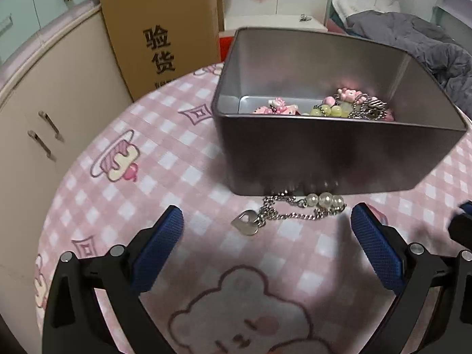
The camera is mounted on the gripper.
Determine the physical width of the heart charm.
1.5 cm

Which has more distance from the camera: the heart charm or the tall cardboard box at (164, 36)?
the tall cardboard box

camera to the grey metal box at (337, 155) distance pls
9.5 cm

